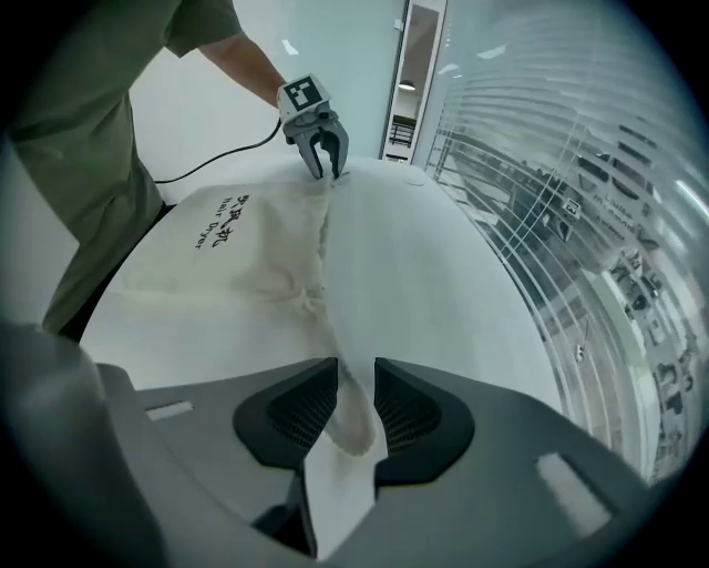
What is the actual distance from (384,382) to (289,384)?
0.166 ft

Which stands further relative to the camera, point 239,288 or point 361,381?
point 239,288

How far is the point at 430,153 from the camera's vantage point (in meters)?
0.464

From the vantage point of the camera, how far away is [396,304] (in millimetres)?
161

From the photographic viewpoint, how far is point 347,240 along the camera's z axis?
214mm

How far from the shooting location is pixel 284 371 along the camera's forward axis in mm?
73

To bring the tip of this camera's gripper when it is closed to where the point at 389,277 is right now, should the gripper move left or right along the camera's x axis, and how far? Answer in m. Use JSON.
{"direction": "right", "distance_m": 0.045}

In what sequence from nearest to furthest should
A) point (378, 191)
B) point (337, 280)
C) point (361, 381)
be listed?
point (361, 381) → point (337, 280) → point (378, 191)

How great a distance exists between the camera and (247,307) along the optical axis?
0.444 ft

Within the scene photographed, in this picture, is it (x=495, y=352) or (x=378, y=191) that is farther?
(x=378, y=191)

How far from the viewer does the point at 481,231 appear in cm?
26.7

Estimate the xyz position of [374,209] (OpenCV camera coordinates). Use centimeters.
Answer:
(3.4, -12.5, 27.7)

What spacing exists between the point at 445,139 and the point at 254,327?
0.635m

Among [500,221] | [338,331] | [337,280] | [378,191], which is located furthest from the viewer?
[378,191]

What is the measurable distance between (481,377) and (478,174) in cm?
39.2

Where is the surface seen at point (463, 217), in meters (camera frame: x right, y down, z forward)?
(0.229, -0.133, 0.306)

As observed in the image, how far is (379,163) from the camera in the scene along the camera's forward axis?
487mm

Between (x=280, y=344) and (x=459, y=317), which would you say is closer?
(x=280, y=344)

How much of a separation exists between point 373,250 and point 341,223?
0.223 ft

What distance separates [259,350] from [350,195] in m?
0.290

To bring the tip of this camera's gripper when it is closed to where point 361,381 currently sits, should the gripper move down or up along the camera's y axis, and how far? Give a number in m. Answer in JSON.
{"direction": "down", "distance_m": 0.021}

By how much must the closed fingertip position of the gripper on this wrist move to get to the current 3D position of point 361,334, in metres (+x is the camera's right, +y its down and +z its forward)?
(0.012, -0.008, 0.032)

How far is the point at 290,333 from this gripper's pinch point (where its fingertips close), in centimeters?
5.2

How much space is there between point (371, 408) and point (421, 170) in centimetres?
67.3

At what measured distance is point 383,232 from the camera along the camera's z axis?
23.7cm

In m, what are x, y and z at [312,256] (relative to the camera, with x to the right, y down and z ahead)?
(-0.046, -0.026, 0.178)

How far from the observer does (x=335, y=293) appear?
161 mm
